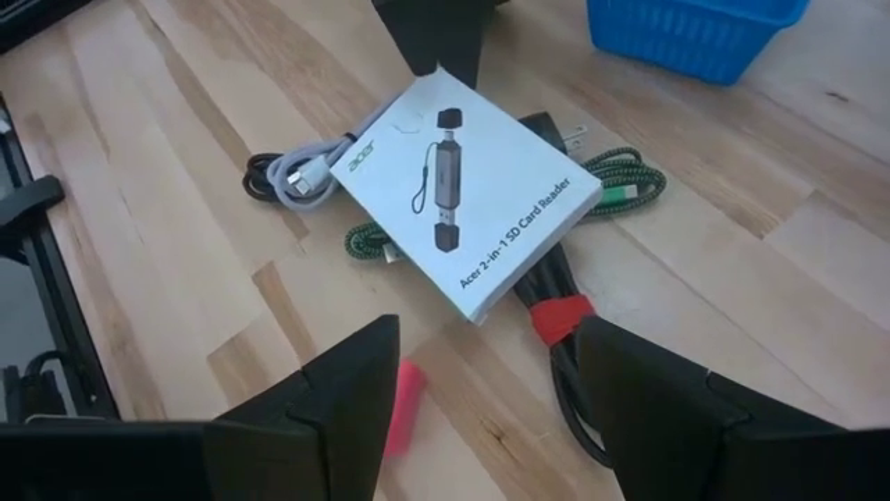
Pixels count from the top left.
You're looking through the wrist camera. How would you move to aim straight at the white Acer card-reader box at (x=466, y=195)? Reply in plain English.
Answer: In the plane normal to the approach direction, the tool must move to align with the white Acer card-reader box by 1 mm to the left and 6 mm up.
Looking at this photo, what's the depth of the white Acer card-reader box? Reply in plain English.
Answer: The scene depth at the white Acer card-reader box is 215 mm.
